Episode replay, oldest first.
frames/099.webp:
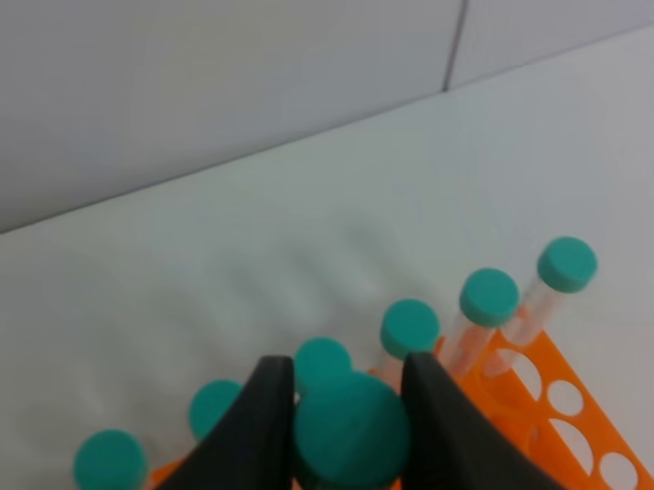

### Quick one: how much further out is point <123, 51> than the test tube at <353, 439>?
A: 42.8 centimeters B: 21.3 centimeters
B

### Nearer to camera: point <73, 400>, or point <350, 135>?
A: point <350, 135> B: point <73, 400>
B

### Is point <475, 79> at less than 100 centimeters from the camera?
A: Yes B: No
A

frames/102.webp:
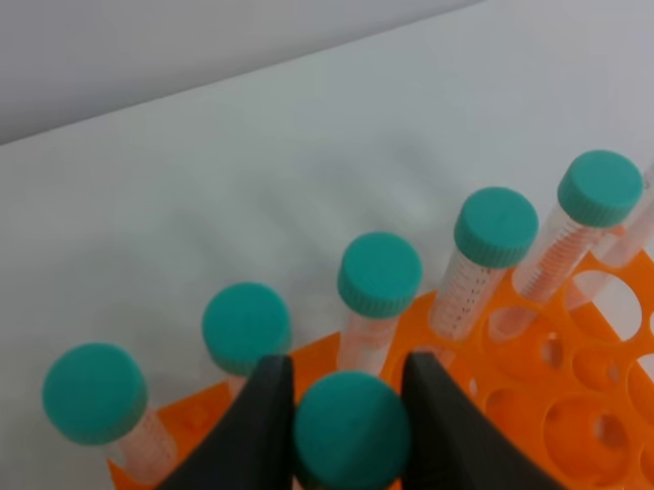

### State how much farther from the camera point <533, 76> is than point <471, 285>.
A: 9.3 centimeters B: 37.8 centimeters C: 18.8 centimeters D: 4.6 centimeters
C

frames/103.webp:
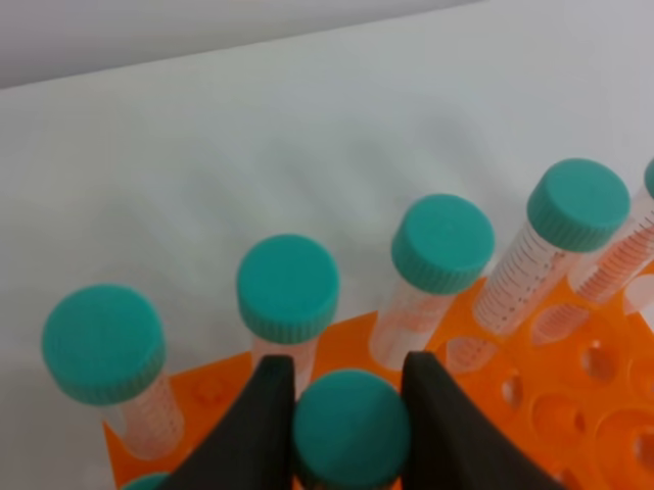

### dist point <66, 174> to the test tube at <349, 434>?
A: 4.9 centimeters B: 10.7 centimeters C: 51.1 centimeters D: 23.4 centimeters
D

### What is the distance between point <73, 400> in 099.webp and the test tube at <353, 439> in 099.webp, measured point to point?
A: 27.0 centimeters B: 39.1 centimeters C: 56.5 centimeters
A

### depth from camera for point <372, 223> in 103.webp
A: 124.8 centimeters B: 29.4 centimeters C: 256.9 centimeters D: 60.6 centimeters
B

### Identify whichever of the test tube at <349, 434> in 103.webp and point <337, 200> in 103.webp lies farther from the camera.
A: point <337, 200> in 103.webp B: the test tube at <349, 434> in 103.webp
A

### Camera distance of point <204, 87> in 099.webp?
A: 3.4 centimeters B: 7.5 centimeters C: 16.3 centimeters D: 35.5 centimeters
D

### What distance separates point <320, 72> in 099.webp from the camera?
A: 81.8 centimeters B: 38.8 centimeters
B

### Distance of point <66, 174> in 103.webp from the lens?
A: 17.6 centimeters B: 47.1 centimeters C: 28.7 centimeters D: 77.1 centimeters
C

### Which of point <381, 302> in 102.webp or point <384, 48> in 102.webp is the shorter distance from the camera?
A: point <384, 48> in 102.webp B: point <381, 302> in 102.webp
B

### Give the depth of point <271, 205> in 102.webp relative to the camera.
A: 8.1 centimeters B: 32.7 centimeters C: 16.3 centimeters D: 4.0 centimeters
B

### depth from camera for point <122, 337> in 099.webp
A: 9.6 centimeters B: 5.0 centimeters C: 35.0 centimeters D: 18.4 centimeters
C

